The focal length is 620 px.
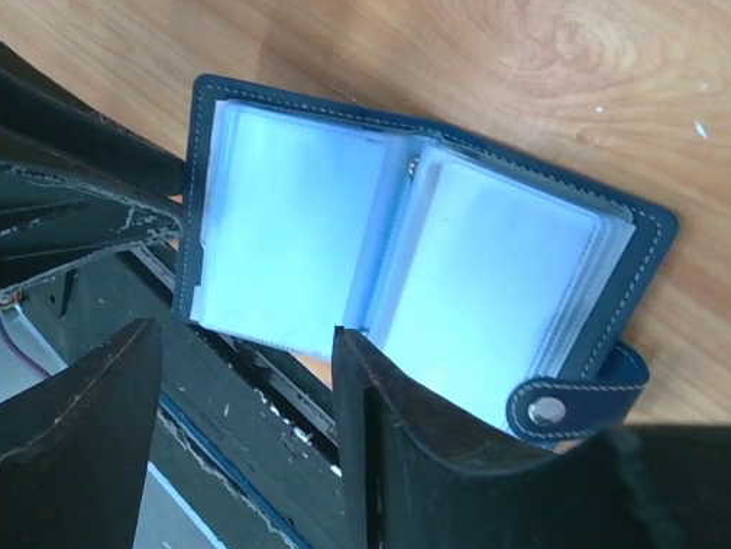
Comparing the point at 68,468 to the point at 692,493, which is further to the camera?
the point at 68,468

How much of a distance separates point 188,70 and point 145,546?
333mm

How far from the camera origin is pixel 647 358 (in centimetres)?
19.7

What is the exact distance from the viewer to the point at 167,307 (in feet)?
1.077

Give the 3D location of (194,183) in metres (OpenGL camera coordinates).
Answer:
(-0.060, 0.032, -0.212)

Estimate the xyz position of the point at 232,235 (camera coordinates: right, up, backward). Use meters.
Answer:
(-0.048, 0.014, -0.221)

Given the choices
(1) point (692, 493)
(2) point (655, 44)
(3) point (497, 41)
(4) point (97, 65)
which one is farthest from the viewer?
(4) point (97, 65)

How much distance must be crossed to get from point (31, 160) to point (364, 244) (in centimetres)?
11.0

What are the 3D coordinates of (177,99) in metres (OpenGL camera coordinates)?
(-0.086, 0.080, -0.273)

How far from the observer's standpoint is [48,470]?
7.0 cm

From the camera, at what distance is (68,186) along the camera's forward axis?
178mm

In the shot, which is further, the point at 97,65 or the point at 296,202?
the point at 97,65

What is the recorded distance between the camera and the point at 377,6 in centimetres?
20.8

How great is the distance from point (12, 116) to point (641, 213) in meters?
0.190

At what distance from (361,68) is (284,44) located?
1.41 inches

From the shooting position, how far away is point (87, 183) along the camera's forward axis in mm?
179

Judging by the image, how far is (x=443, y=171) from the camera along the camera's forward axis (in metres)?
0.200

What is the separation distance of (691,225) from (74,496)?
6.55 inches

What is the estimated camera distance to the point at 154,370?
0.450ft

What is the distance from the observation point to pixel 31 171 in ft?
0.552

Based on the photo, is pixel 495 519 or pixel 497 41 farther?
pixel 497 41

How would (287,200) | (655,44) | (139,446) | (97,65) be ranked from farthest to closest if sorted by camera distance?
(97,65) → (287,200) → (655,44) → (139,446)

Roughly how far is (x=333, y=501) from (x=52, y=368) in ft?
0.812
